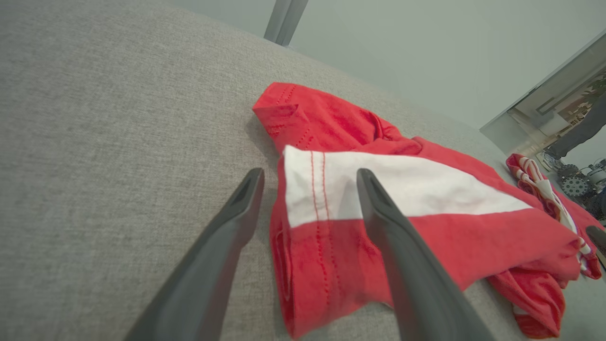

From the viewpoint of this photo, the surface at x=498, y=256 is 14.3 centimetres away.
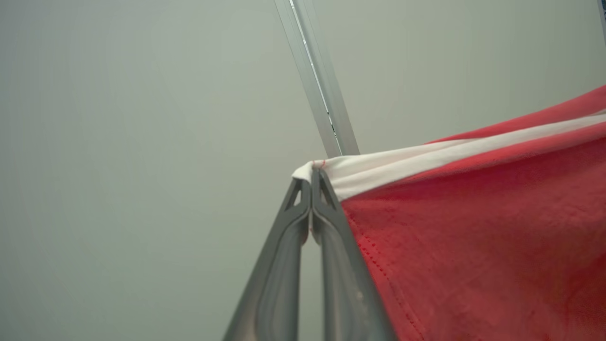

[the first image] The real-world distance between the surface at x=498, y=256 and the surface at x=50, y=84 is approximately 28.0 centimetres.
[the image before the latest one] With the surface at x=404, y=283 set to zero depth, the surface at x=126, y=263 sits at 2.4 centimetres.
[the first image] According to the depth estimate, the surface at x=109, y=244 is 8.7 centimetres from the camera.
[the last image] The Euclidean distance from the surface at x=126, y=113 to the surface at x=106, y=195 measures 15.7 centimetres.
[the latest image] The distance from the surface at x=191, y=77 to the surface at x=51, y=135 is 27.1 centimetres.
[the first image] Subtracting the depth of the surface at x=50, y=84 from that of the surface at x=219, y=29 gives 12.6 centimetres.
